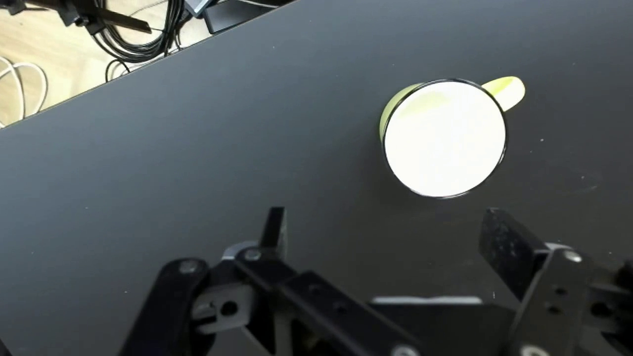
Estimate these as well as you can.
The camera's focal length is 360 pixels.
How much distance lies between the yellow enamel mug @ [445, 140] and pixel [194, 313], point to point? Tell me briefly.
The straight-line distance between the yellow enamel mug @ [445, 140] and pixel [194, 313] is 24.5 centimetres.
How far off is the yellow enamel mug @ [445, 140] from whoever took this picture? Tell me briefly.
In camera coordinates, the yellow enamel mug @ [445, 140] has a depth of 28.7 centimetres.
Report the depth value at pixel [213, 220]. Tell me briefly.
Pixel [213, 220] is at a depth of 41.1 centimetres.
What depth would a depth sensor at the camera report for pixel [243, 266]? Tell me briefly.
The camera sees pixel [243, 266] at a depth of 10.9 centimetres.
